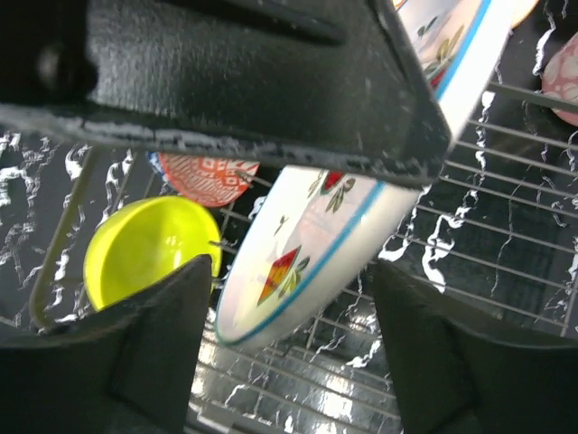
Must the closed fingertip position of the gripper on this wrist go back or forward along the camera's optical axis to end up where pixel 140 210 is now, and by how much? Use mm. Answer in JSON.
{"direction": "forward", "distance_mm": 103}

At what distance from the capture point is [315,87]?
6.3 centimetres

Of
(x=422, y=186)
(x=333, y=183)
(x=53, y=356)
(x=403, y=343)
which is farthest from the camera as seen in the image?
(x=333, y=183)

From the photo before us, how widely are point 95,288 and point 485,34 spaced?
0.821ft

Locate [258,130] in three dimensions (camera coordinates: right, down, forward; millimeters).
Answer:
(-6, -16, 62)

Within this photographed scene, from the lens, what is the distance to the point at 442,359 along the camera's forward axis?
0.260 feet

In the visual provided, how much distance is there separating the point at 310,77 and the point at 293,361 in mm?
309

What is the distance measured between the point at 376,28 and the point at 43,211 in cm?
43.2

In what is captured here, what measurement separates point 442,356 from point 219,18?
0.264ft

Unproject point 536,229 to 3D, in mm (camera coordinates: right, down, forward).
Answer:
(220, 8, 317)

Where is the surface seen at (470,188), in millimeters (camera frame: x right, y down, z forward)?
(166, -30, 329)

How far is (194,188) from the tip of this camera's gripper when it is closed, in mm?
168

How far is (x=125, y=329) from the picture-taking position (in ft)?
0.255

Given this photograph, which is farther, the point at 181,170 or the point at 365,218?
the point at 181,170

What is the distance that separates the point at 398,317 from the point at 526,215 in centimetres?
27.7

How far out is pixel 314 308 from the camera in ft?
0.318

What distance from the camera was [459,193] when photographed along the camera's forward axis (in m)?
0.330

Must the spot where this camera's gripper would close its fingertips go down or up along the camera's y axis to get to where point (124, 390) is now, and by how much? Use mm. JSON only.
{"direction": "down", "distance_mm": 17}

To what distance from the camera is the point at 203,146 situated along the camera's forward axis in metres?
0.056

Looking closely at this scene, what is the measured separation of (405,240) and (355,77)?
286mm

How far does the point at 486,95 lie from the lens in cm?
33.8

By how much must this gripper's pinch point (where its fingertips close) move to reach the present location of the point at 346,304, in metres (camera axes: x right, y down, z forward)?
(0.052, 0.058, 0.180)

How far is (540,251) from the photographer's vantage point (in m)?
0.314

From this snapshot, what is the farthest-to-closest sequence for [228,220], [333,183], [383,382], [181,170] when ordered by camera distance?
1. [228,220]
2. [383,382]
3. [181,170]
4. [333,183]

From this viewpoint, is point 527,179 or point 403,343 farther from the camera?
point 527,179

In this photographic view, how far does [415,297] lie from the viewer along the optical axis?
9.8cm

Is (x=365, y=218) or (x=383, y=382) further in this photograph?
(x=383, y=382)
